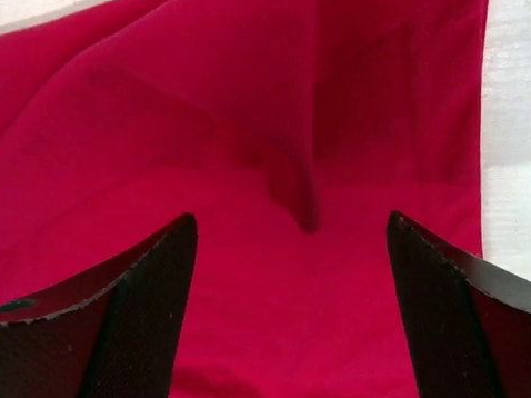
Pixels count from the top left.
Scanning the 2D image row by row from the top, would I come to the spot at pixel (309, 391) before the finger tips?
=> no
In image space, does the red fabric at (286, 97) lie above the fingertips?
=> yes
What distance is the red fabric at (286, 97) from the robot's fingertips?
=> 3.9 cm
